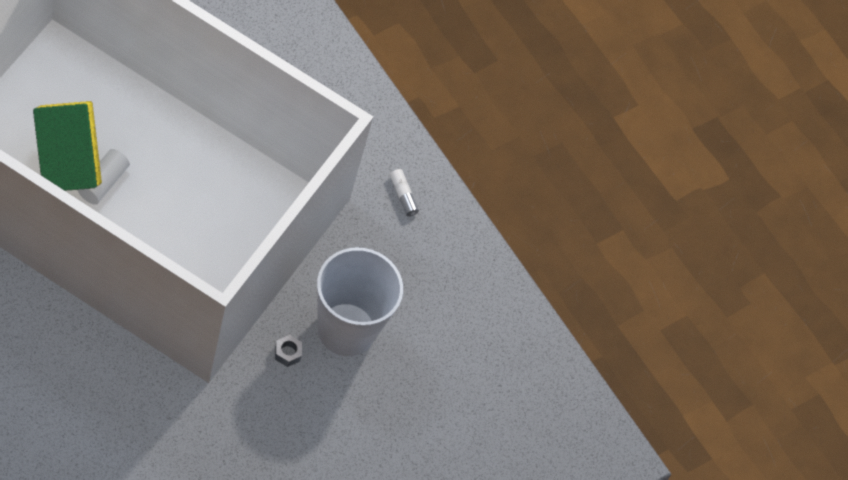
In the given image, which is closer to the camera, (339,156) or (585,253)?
(339,156)

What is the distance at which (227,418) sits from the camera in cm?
263.1

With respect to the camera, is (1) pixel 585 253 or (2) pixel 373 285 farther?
(1) pixel 585 253

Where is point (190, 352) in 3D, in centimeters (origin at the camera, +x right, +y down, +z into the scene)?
(-22.9, 11.0, 261.6)

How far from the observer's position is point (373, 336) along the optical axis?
264.5 centimetres

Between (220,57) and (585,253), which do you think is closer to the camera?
(220,57)

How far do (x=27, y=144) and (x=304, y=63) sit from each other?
311 millimetres

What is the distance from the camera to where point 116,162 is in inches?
106.84

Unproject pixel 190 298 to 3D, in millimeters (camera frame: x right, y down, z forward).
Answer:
(-221, 55, 2527)

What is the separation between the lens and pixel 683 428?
147.11 inches

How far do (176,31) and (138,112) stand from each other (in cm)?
12.5

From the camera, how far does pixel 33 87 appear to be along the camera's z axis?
276.9 centimetres

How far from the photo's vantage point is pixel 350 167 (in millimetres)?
2668

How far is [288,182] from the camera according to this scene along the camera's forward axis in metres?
2.765

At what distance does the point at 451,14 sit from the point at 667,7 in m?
0.338

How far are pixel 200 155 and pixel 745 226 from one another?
1.347 metres

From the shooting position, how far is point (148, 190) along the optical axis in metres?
2.734
